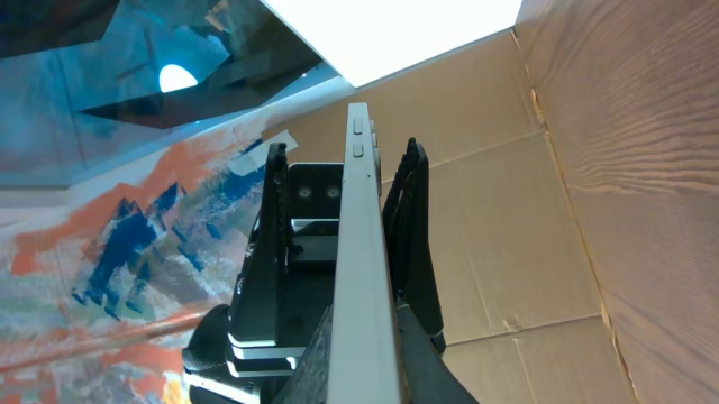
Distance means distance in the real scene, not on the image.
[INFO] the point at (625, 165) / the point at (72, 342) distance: 142 cm
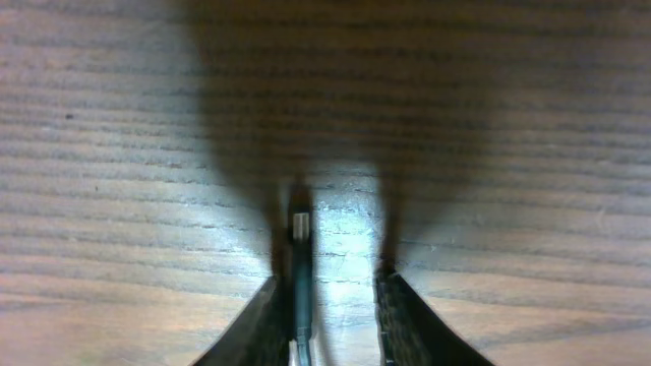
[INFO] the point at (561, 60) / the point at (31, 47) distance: 10 cm
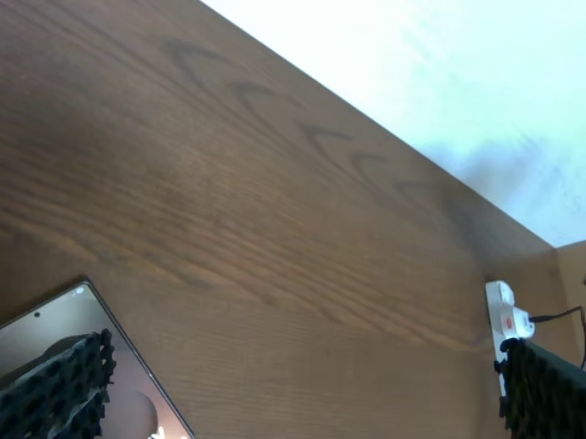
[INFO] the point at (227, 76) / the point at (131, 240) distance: 24 cm
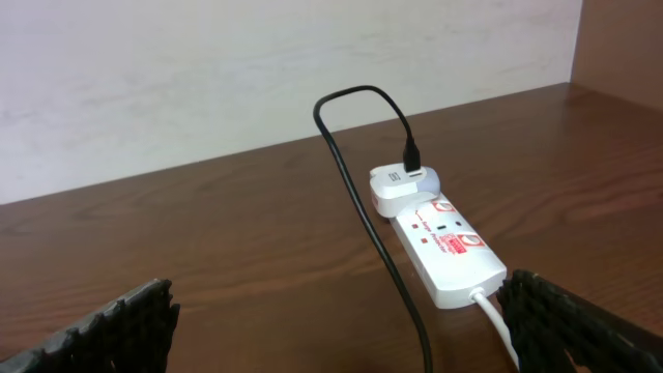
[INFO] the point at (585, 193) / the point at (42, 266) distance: 65 cm
